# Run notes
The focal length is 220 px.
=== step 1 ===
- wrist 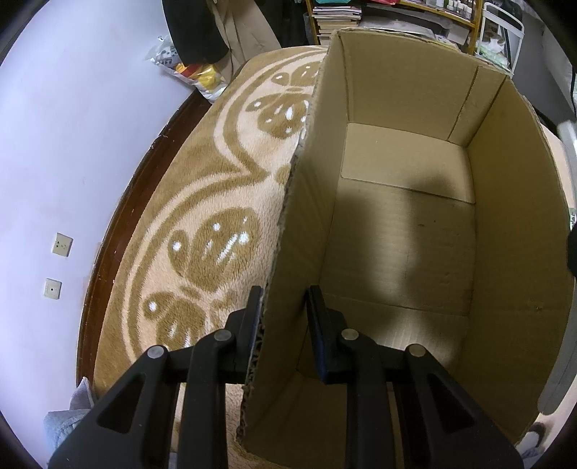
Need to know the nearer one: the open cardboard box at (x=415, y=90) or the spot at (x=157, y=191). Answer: The open cardboard box at (x=415, y=90).
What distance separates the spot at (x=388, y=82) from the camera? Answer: About 133 mm.
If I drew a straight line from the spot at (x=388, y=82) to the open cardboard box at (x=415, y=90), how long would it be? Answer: About 24 mm.
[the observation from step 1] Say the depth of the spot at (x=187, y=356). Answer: About 69 mm.
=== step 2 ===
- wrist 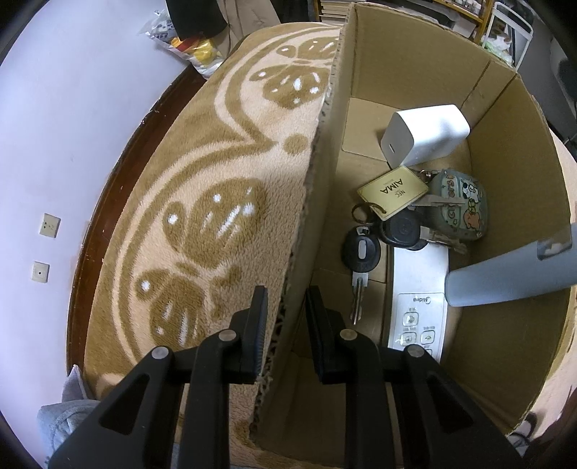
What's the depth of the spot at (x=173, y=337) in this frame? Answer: About 178 mm.
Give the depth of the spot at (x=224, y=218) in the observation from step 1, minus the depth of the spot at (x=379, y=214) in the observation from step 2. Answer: 85 mm.
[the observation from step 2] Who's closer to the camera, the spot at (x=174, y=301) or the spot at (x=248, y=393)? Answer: The spot at (x=248, y=393).
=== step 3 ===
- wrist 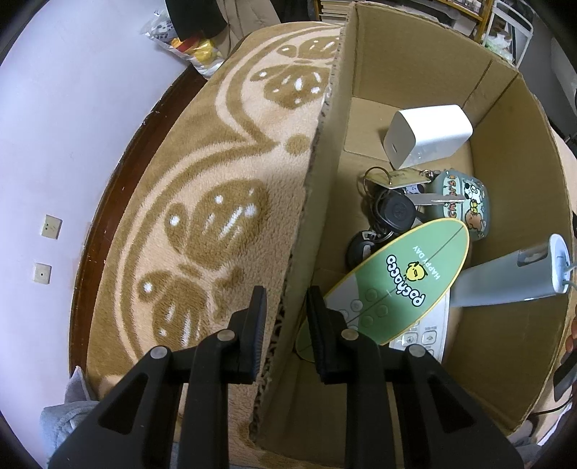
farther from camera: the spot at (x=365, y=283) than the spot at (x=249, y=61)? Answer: No.
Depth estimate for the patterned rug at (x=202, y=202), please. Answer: About 203 mm.
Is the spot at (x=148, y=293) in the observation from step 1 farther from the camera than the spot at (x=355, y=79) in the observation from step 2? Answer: Yes.
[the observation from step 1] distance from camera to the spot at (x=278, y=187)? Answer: About 211 mm.
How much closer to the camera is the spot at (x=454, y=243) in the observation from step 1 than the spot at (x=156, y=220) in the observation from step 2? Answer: 66 mm.
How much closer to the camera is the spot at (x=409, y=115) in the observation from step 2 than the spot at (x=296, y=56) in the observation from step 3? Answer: 121 mm.
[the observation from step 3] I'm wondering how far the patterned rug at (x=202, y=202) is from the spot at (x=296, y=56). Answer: About 239 mm.
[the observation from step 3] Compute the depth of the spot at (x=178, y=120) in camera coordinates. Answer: About 254 mm.
